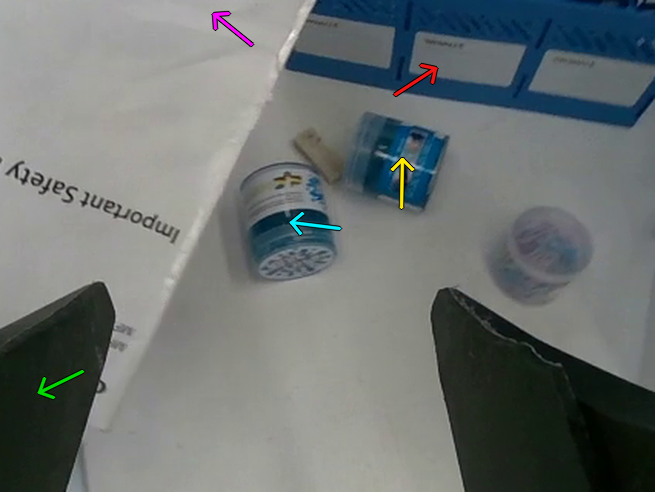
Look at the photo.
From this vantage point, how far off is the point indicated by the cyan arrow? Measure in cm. Roughly 43.5 cm.
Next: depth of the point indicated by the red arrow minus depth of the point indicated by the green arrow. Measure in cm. Roughly 41.3 cm.
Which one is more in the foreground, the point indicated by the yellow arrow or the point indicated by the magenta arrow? The point indicated by the magenta arrow.
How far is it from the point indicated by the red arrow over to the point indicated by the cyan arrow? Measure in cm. Roughly 19.9 cm.
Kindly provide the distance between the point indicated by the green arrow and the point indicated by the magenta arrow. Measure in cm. Roughly 16.5 cm.
